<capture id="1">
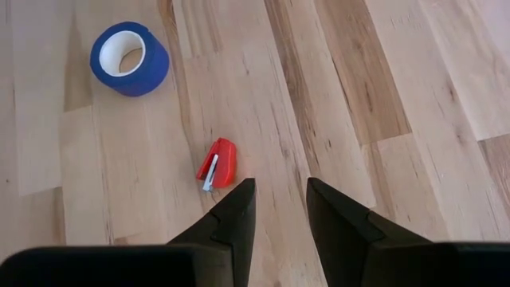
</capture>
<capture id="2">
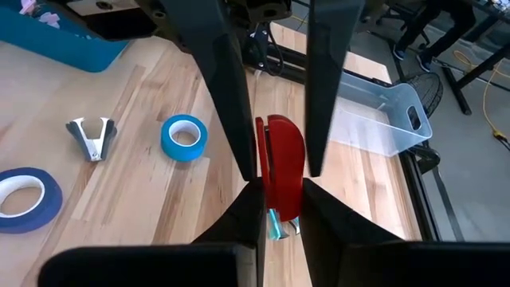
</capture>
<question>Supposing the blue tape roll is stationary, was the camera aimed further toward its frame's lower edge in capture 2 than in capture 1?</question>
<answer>No</answer>
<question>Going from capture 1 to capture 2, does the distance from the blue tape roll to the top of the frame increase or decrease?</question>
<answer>Increase</answer>
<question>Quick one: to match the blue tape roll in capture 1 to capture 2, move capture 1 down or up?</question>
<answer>Down</answer>
